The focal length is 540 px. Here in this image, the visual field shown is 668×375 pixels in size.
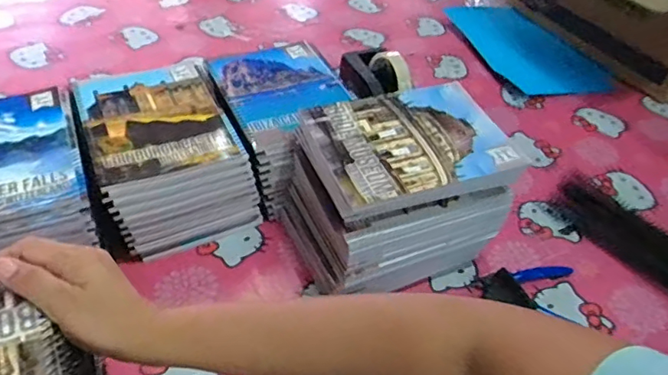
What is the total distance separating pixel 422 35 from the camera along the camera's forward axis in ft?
3.45

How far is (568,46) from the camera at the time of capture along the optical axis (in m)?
1.04

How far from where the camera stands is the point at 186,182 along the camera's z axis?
571mm

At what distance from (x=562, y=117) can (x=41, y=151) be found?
30.16 inches

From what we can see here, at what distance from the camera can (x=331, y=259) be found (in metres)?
0.56

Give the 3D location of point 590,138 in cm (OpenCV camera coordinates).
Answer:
(40.7, -7.8, 85.2)

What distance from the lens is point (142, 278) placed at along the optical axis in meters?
0.59

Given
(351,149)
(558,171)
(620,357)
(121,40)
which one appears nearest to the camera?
(620,357)

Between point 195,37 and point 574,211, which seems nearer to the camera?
point 574,211

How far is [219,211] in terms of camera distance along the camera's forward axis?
2.061 feet

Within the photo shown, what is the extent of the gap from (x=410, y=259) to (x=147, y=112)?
1.121 feet

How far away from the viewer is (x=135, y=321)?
354mm

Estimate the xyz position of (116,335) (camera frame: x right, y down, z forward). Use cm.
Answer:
(-14.2, 9.6, 34.9)

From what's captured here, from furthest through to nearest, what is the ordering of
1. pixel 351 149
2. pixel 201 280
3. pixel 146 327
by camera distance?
pixel 201 280
pixel 351 149
pixel 146 327

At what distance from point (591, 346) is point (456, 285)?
305mm

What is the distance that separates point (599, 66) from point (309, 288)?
2.397 feet

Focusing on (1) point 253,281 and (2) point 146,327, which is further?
(1) point 253,281

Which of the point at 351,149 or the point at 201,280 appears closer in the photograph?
the point at 351,149

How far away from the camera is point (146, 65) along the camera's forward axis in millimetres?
904

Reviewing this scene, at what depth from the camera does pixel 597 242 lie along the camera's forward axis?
68.9 cm

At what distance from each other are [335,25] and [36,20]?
1.816ft

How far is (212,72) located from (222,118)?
0.10 meters

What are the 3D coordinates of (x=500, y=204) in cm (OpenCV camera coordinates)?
(18.1, 1.9, 58.1)
